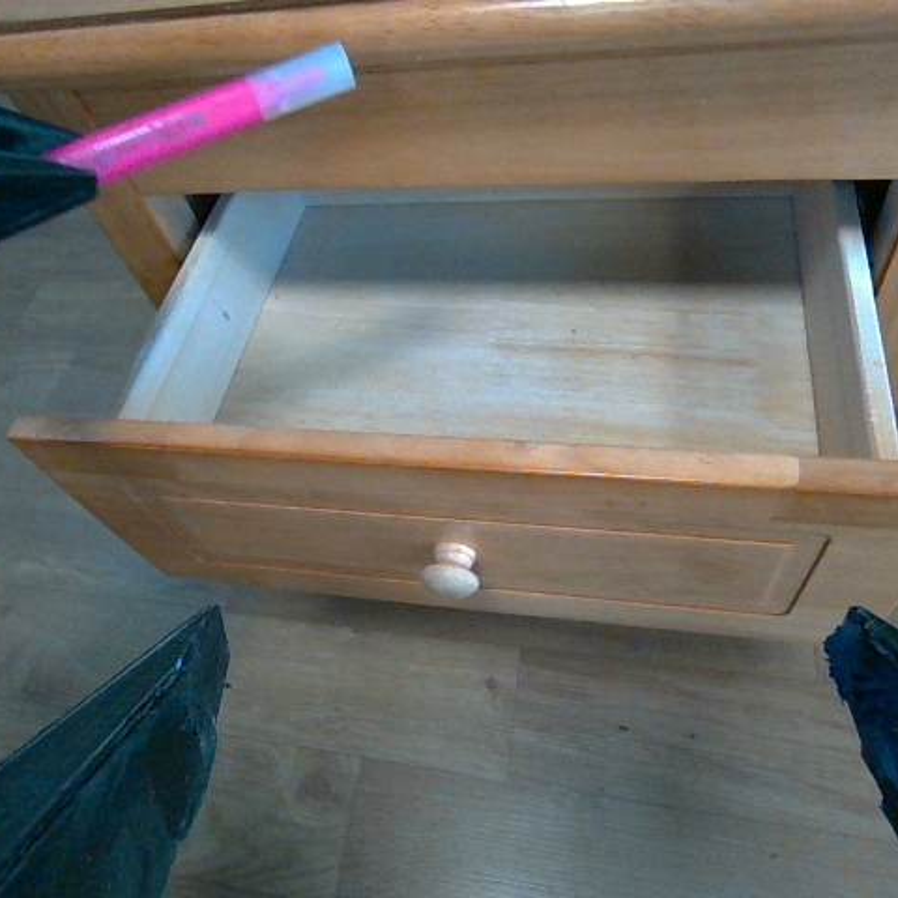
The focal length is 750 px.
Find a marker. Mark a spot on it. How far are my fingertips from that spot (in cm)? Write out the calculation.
Where the fingertips would meet: pixel (514, 625), depth: about 10.0 cm
Marker: pixel (195, 122), depth: about 21.7 cm
Ahead = object depth - fingertip depth = 21.7 - 10.0 = 11.7 cm
Right of the fingertips: about -8.4 cm
Down from the fingertips: about -12.1 cm
Total distance = sqrt(ahead^2 + right^2 + down^2) = sqrt(11.7^2 + (-8.4)^2 + (-12.1)^2) = 18.8 cm
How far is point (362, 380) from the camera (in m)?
0.437
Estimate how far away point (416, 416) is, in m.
0.417
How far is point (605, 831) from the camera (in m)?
0.555
